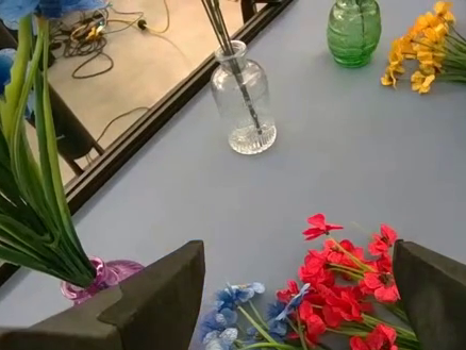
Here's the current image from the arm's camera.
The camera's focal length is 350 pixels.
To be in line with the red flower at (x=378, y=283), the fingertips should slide 7.6 centimeters right.
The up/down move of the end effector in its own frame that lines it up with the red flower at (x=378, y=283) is 10.3 centimeters down.
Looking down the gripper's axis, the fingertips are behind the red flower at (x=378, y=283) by 13.5 centimeters.
